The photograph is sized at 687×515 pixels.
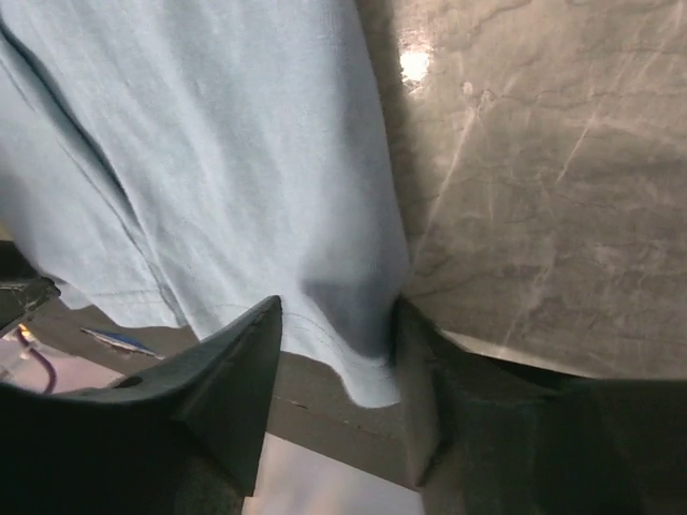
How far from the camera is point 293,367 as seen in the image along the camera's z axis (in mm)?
208

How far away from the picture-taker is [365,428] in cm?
21.3

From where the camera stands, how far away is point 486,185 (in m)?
0.105

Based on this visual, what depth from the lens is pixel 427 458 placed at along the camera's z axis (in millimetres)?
85

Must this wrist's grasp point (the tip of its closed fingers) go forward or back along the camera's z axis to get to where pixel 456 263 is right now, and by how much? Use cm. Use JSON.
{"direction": "back", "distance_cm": 2.4}

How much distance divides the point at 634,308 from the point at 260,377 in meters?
0.101

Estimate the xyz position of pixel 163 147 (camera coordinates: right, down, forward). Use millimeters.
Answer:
(-68, -39, 152)

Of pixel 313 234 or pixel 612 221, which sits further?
pixel 313 234

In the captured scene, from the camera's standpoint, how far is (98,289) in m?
0.225

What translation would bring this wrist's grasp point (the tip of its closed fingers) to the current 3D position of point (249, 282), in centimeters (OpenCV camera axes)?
(-3.9, -0.7, 3.1)

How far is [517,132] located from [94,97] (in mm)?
146

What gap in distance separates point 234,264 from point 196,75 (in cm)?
7.9

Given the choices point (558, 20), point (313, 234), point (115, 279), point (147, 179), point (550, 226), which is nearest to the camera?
point (558, 20)

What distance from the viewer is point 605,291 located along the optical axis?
10.8 centimetres

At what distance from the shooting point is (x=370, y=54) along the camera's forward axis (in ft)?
0.320

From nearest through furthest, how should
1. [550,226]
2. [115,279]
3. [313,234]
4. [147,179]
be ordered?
[550,226] → [313,234] → [147,179] → [115,279]

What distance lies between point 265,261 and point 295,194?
43mm

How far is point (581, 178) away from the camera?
0.094m

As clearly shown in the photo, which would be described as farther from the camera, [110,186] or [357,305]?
[110,186]

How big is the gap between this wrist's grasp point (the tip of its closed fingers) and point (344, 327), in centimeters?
1.0

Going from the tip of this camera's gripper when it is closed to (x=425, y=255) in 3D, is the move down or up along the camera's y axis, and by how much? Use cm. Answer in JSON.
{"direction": "up", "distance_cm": 1.8}

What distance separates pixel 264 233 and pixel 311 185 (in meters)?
0.039

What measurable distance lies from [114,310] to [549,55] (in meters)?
0.231

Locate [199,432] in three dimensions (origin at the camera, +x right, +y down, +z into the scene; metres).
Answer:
(-0.026, 0.030, 0.072)

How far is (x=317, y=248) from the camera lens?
5.28 inches

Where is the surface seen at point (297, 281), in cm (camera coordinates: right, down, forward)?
(-2.0, 0.9, 15.3)

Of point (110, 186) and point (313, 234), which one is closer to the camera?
point (313, 234)
